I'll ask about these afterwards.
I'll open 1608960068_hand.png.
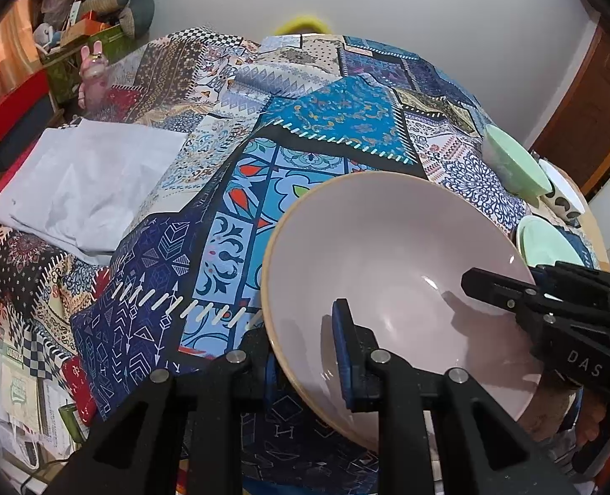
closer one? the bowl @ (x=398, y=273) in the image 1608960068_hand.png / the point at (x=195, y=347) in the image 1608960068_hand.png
point at (x=195, y=347) in the image 1608960068_hand.png

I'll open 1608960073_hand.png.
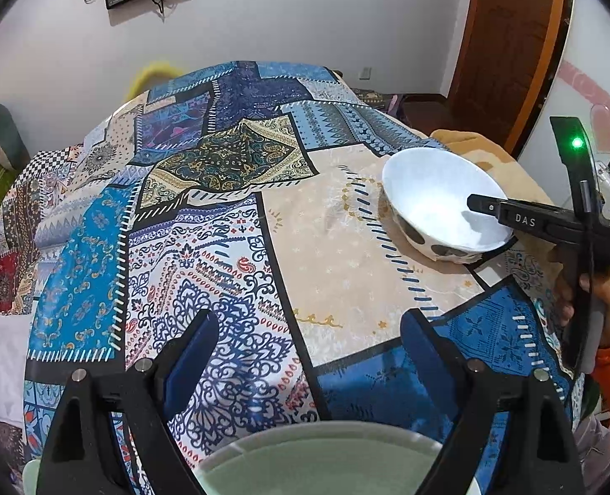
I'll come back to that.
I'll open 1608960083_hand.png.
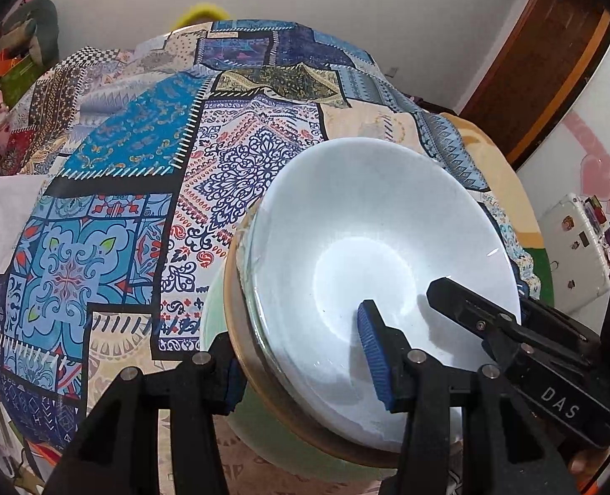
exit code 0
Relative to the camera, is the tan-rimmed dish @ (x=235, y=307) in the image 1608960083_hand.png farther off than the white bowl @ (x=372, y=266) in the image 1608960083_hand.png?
No

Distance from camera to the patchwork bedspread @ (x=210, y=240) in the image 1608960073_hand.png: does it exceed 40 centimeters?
No

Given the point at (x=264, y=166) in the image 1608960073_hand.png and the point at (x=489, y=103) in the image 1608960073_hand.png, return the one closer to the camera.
point at (x=264, y=166) in the image 1608960073_hand.png

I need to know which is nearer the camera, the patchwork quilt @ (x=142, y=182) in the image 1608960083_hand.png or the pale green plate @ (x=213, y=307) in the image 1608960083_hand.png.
pale green plate

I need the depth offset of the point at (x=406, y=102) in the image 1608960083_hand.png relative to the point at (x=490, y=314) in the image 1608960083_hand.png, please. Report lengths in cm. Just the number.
37.9

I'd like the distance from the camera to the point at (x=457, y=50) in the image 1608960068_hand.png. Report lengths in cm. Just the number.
103.9

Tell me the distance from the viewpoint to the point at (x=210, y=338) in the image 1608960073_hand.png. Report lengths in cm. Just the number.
10.1

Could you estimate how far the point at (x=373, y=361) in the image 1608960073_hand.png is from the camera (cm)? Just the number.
15.9

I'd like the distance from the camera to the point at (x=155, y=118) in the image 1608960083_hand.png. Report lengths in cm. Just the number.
27.4

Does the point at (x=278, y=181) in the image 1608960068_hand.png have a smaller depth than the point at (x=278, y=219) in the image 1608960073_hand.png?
Yes

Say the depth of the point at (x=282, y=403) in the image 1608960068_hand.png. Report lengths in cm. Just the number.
11.1

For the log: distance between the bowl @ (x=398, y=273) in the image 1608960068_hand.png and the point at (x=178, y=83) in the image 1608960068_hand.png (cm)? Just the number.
74.4

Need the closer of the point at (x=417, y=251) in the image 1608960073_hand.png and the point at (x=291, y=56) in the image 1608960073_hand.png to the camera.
point at (x=417, y=251) in the image 1608960073_hand.png

